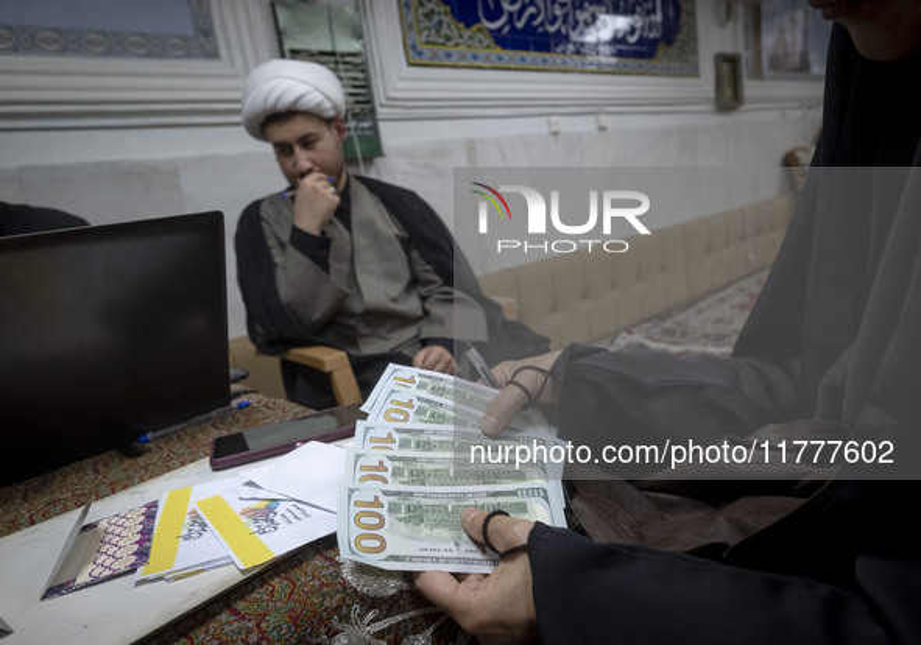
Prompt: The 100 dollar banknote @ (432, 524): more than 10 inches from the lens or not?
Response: Yep.

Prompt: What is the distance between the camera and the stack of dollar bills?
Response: 18.9 inches.

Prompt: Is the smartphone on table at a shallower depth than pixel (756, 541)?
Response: Nope.

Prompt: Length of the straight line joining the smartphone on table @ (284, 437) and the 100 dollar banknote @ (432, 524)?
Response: 7.4 inches.

